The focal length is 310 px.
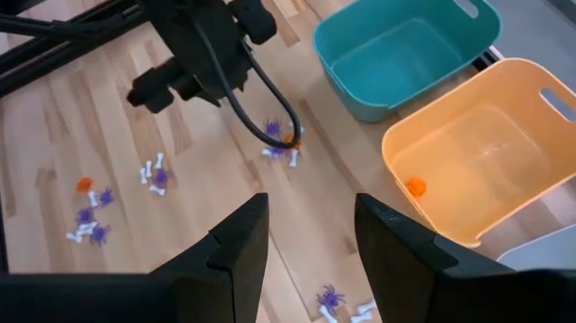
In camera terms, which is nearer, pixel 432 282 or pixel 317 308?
pixel 432 282

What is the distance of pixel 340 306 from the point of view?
0.355 m

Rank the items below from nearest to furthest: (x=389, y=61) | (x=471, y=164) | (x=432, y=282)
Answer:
1. (x=432, y=282)
2. (x=471, y=164)
3. (x=389, y=61)

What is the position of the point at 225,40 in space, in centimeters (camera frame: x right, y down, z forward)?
(-5.3, -10.3, 26.0)

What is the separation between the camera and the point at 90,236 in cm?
43.5

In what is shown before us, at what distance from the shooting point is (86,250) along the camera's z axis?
1.411 ft

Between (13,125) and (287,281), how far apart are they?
0.542 metres

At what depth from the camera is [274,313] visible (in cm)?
36.5

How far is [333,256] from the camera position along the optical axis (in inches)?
14.74

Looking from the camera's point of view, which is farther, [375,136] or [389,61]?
[389,61]

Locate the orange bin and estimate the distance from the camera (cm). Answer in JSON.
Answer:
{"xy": [555, 170], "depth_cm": 34.8}

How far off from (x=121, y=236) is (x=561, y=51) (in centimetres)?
176.7

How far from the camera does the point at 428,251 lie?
0.066m

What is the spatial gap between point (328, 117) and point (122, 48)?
399mm

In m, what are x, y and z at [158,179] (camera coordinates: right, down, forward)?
(-0.188, 0.026, 0.446)

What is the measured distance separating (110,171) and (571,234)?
0.604 meters

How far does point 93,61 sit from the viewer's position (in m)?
0.546

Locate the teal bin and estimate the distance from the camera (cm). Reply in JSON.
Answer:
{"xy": [367, 71], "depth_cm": 44.3}

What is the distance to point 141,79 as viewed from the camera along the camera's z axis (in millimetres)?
342
